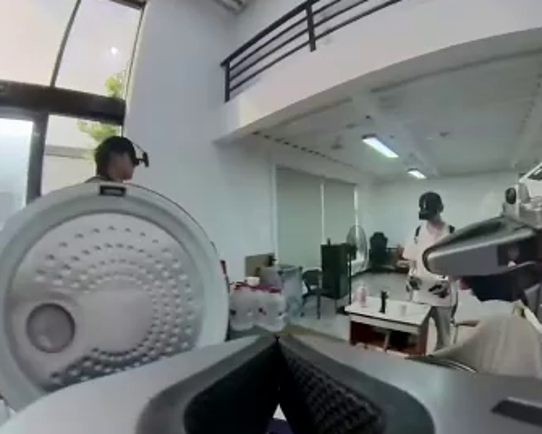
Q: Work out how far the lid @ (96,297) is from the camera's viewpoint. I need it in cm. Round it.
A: 21
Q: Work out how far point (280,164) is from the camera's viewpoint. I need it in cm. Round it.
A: 424
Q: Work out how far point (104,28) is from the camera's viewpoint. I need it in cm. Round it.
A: 239
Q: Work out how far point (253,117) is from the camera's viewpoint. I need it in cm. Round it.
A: 267
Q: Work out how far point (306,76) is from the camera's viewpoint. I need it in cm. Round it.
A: 213
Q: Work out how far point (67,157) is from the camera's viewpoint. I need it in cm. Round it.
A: 226
